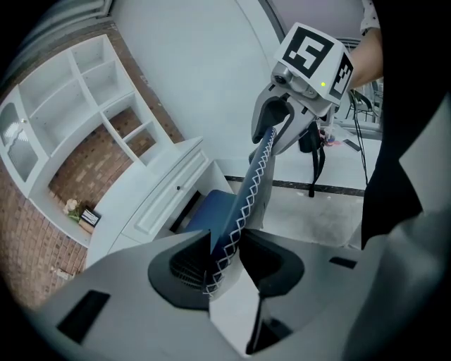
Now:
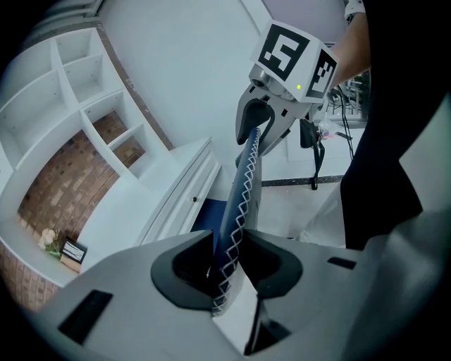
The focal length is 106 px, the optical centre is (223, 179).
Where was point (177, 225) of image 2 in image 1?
[162, 206]
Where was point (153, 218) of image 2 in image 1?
[146, 196]
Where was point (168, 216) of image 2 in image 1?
[157, 196]
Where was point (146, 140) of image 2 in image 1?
[156, 133]
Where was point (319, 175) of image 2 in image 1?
[317, 183]
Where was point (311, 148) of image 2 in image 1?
[310, 153]
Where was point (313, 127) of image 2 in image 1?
[315, 132]
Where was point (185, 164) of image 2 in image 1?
[175, 160]
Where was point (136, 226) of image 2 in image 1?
[135, 200]
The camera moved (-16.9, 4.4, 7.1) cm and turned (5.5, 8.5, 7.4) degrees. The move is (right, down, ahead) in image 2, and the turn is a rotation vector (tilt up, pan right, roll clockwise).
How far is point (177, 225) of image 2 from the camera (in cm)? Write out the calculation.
In image 1: (162, 206)
Lens distortion: too large to triangulate
Depth by eye ≈ 31.1 cm
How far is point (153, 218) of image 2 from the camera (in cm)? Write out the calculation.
In image 1: (146, 196)
Lens distortion: too large to triangulate
Depth by eye ≈ 24.8 cm
